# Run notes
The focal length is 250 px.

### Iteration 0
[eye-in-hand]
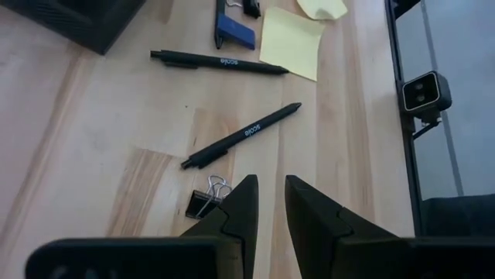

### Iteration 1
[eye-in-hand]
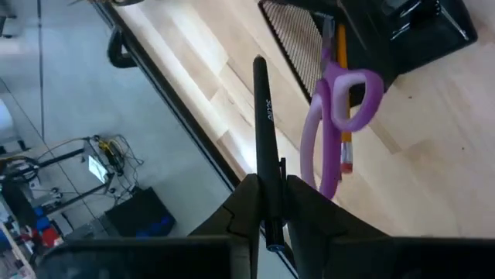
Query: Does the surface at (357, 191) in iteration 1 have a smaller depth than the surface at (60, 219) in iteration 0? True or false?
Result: False.
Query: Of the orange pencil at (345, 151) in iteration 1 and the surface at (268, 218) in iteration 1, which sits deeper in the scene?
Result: The orange pencil at (345, 151) in iteration 1.
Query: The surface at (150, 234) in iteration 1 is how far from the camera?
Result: Approximately 2.360 metres.
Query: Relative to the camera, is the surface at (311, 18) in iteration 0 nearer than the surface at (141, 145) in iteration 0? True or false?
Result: False.
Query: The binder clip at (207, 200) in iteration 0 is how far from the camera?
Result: Approximately 0.203 metres.
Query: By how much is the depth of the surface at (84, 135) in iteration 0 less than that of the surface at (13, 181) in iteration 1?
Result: 2.368 metres.
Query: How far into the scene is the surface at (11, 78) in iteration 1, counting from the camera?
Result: Approximately 3.956 metres.
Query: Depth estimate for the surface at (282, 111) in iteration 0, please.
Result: Approximately 0.259 metres.
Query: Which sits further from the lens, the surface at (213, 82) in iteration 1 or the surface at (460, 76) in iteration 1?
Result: The surface at (213, 82) in iteration 1.
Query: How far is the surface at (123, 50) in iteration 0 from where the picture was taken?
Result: Approximately 0.219 metres.
